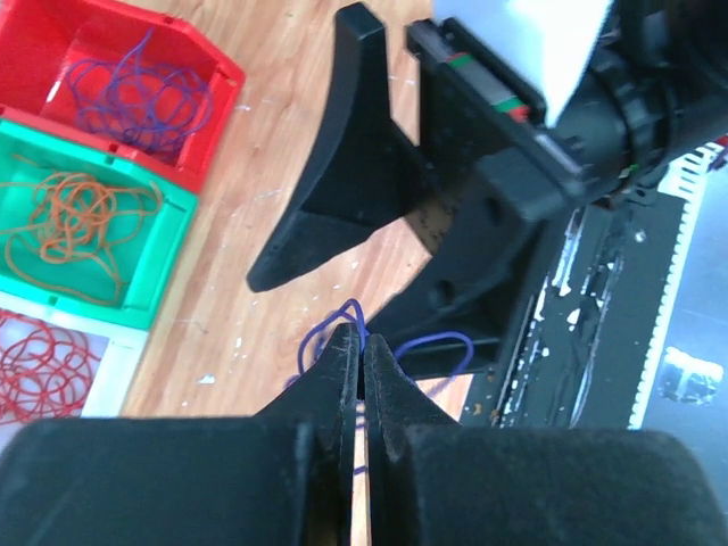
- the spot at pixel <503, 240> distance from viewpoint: 12 cm
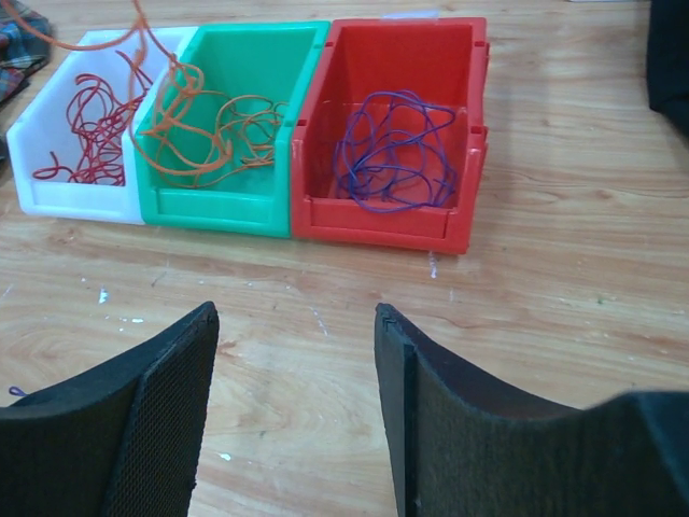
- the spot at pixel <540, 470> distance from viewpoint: 5 cm
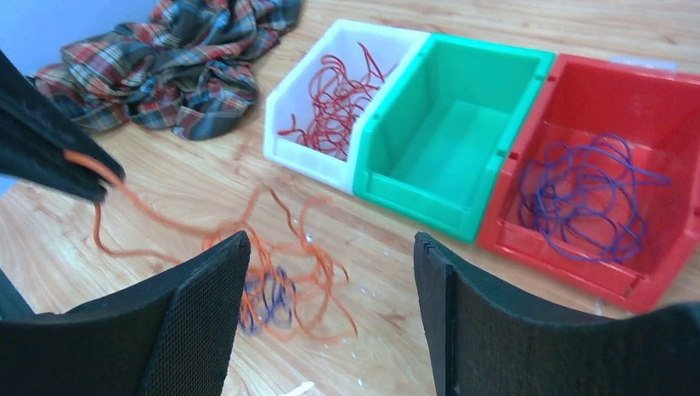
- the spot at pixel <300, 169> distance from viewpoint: 38 cm
